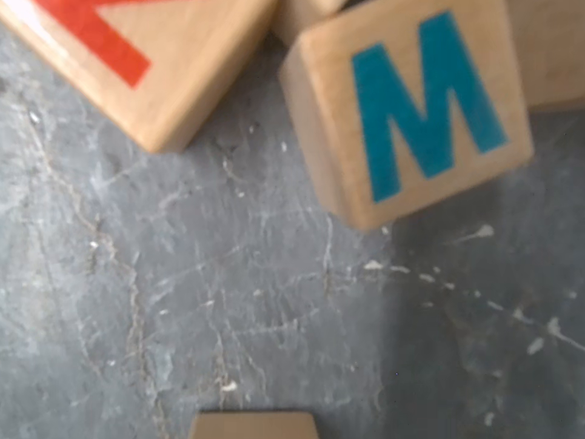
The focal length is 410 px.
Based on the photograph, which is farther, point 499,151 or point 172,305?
point 172,305

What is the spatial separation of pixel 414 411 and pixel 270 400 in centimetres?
3.7

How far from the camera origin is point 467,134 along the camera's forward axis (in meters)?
0.065

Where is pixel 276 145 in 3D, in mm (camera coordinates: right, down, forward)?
(-4, -14, 89)

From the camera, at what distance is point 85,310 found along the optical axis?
0.089 metres

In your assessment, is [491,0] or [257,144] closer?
[491,0]

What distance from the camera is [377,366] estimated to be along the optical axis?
3.94 inches

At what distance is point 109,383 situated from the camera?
3.62 inches

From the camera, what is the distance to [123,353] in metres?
0.091

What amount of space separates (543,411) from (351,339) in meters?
0.056

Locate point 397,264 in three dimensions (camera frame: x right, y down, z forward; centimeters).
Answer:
(2.4, 1.0, 9.7)

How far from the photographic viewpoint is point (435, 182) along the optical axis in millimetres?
65

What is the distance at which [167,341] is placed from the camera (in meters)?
0.092

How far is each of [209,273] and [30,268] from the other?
4.0 cm

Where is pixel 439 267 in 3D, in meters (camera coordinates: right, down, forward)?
(0.034, 0.011, 0.098)

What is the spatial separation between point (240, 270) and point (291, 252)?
1.2 centimetres

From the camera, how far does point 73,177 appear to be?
0.085m

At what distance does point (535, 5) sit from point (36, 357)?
12.0 centimetres

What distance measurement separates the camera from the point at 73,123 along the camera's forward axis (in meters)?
0.084

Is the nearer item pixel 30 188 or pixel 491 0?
pixel 491 0
